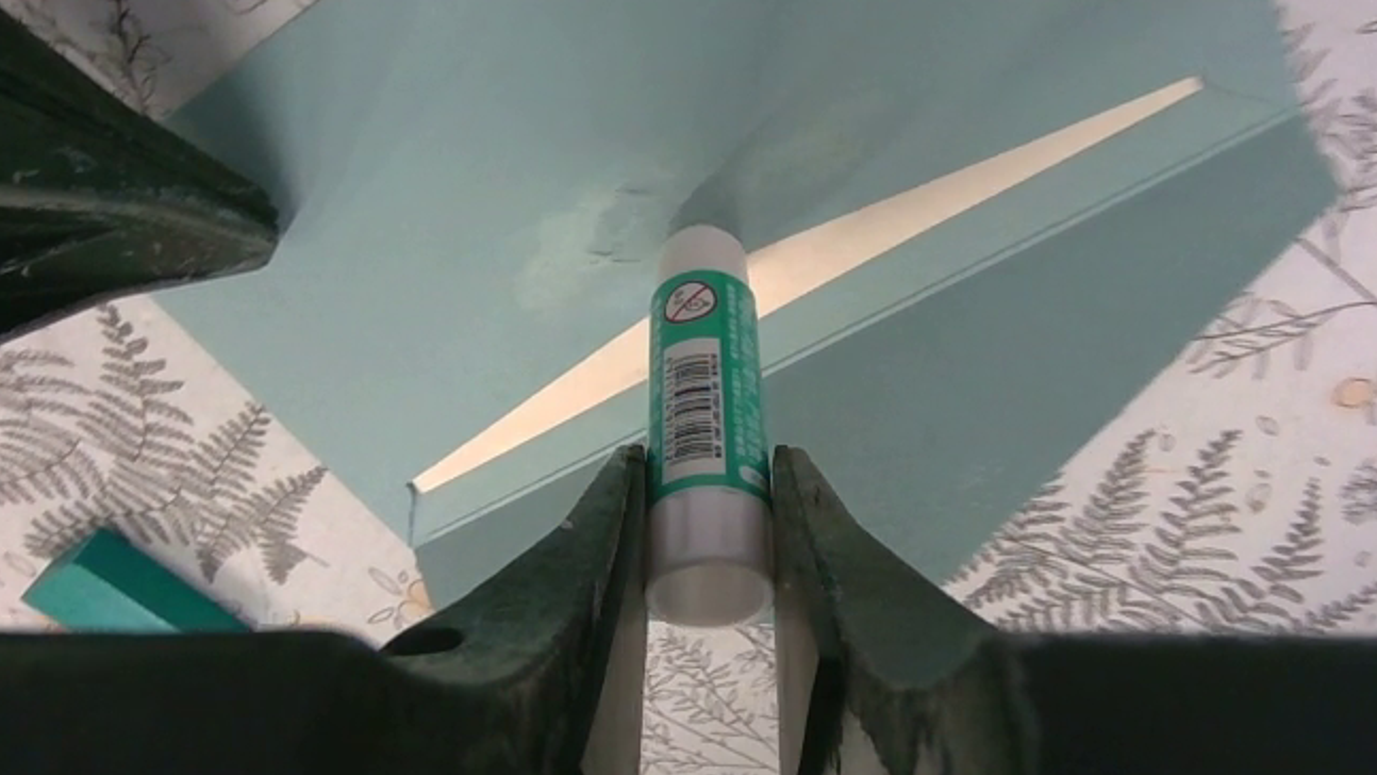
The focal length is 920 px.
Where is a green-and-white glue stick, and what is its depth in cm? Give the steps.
Location: (705, 418)
Edges: (650, 425), (762, 425)
Apparent size = 762 - 650 = 112 px
True size ≈ 1.8 cm
Distance from the camera = focal length · true size / apparent size = 920 · 1.8 / 112 = 14.8 cm
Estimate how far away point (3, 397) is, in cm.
21.3
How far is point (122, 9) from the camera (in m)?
0.164
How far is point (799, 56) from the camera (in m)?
0.167
